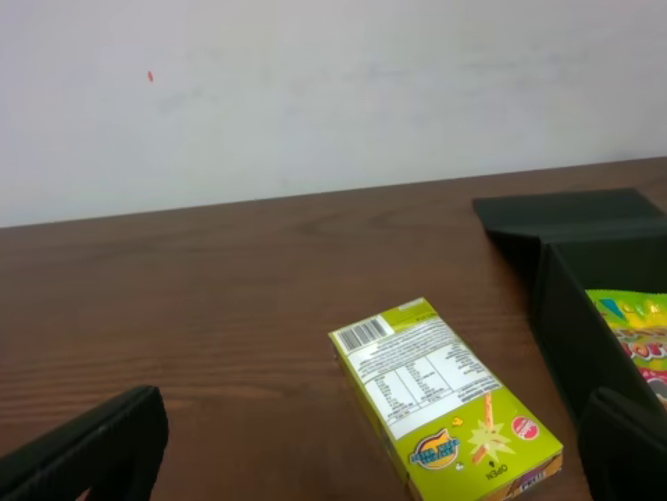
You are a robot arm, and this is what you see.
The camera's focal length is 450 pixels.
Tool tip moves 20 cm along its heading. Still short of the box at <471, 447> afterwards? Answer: No.
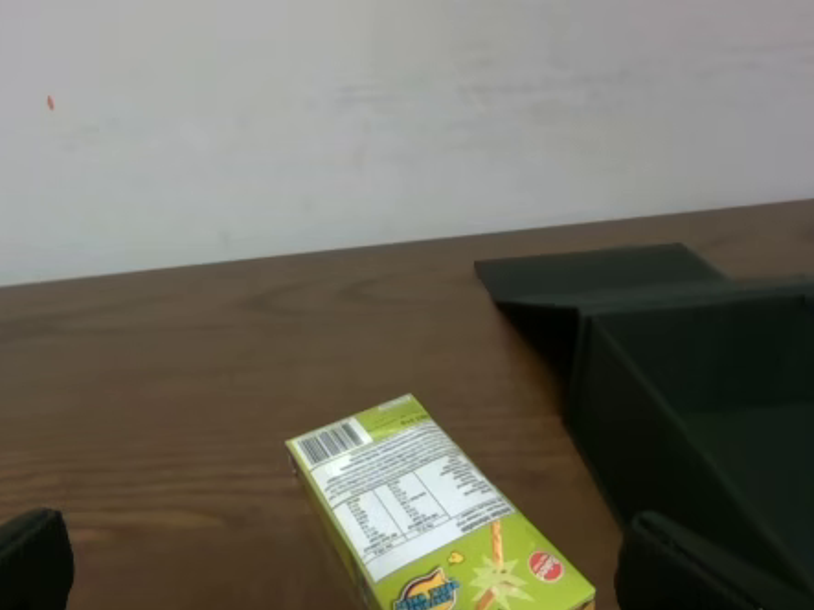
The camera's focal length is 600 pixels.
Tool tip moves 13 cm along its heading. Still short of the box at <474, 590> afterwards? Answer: No.
